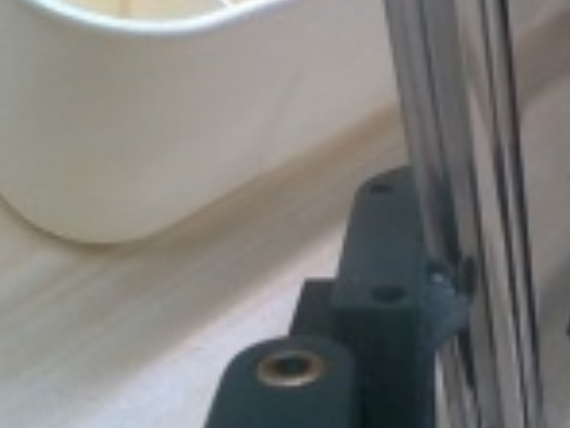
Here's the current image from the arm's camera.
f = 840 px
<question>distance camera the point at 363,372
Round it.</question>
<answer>approximately 8 centimetres</answer>
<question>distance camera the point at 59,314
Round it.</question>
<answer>approximately 20 centimetres</answer>
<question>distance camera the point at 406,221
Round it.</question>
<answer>approximately 9 centimetres</answer>
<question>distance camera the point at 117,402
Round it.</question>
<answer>approximately 19 centimetres</answer>
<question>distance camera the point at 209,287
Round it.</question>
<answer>approximately 22 centimetres</answer>
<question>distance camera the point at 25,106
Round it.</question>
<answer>approximately 18 centimetres</answer>
